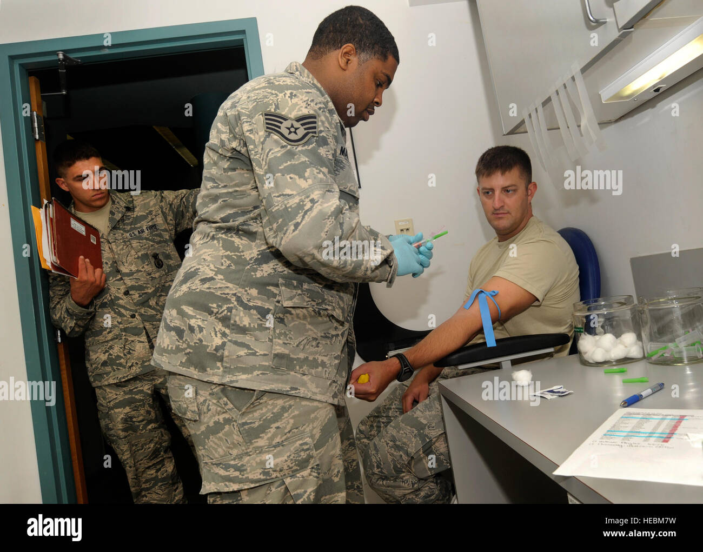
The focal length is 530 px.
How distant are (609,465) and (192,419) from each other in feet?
2.40

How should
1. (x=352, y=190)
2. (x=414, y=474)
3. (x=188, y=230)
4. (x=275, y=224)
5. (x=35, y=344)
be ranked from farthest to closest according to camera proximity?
(x=188, y=230)
(x=35, y=344)
(x=414, y=474)
(x=352, y=190)
(x=275, y=224)

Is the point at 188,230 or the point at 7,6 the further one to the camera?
the point at 188,230

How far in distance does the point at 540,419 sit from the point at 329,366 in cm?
42

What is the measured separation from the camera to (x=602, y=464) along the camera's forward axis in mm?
632

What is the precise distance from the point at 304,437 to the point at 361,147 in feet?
4.87

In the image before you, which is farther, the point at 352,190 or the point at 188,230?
the point at 188,230

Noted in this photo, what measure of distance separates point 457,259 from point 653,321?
1.18 meters

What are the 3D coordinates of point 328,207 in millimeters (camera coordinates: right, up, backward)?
(-41, 121, -933)

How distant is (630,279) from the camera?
1.58 m

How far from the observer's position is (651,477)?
577 mm

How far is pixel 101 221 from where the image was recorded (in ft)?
7.79

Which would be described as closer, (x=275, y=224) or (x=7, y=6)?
(x=275, y=224)

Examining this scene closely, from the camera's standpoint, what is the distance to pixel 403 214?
2.22 m

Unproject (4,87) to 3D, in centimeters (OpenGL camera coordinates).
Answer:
(-140, 76, -212)

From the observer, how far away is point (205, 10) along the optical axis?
2.16 m

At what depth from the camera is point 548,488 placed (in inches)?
55.5

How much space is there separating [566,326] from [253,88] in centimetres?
113

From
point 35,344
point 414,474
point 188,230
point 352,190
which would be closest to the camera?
point 352,190

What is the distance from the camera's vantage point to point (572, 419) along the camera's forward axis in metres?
0.83

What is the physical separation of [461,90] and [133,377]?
1847mm

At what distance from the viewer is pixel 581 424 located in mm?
800

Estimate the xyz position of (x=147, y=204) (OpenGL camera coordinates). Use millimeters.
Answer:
(-928, 325, -2404)
